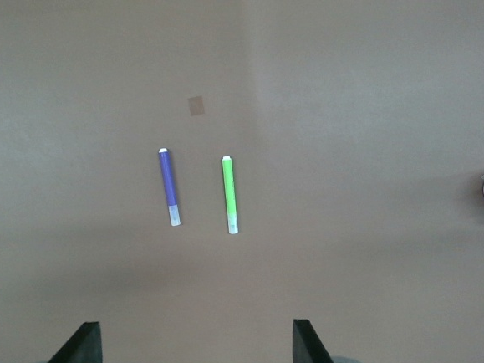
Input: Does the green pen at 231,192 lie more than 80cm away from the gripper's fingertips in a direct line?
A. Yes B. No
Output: B
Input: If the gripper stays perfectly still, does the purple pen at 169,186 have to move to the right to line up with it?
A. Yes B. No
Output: A
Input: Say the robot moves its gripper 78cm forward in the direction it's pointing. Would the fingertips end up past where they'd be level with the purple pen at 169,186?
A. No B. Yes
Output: B
